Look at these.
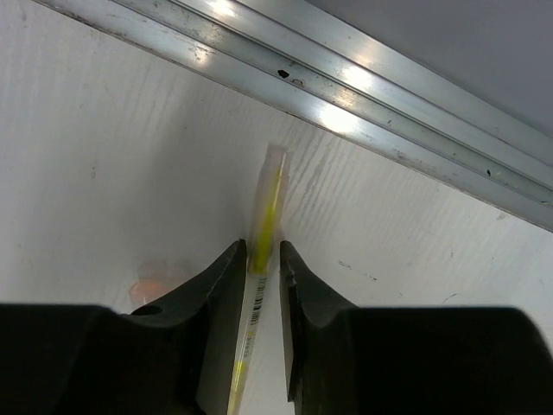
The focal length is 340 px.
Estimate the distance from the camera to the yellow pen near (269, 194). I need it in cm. 14.2
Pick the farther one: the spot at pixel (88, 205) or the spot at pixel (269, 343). spot at pixel (269, 343)
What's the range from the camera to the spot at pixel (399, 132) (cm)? 16.2
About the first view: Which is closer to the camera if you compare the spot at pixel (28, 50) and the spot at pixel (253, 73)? spot at pixel (28, 50)
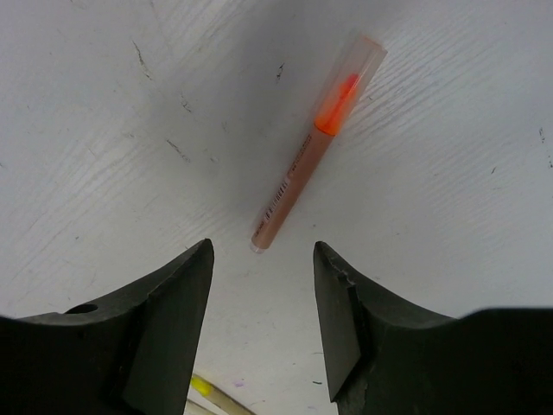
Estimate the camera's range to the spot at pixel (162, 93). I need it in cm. 15.3
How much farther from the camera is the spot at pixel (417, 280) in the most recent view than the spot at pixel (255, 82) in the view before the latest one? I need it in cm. 7.2
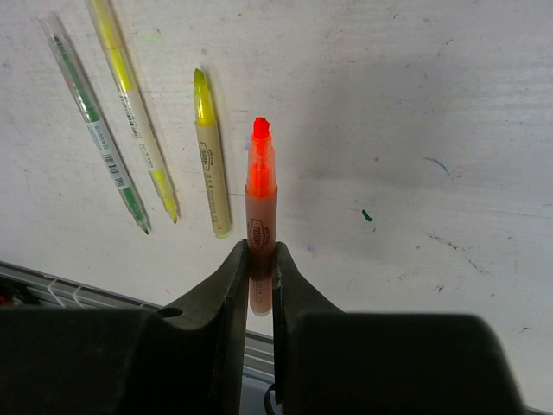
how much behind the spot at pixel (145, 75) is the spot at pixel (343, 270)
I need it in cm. 4.1
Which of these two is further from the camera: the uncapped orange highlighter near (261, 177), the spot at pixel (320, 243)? spot at pixel (320, 243)
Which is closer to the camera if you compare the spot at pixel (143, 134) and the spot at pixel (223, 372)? spot at pixel (223, 372)
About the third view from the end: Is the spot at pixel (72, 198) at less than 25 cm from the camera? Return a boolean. true
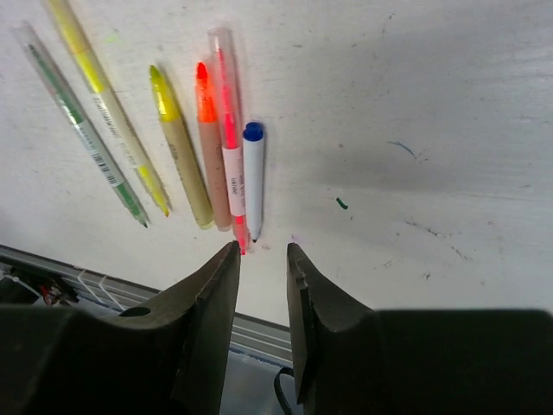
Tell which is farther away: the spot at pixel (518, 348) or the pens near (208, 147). pens near (208, 147)
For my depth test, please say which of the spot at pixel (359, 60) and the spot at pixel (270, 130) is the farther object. spot at pixel (270, 130)
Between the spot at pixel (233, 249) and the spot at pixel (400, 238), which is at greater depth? spot at pixel (400, 238)
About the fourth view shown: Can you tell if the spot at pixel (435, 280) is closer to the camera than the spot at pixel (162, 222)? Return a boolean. true
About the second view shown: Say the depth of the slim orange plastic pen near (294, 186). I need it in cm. 17.1
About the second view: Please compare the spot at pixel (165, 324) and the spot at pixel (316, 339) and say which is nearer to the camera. spot at pixel (165, 324)
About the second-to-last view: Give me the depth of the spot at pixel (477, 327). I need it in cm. 3.4
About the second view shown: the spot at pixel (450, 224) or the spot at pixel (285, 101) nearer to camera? spot at pixel (285, 101)
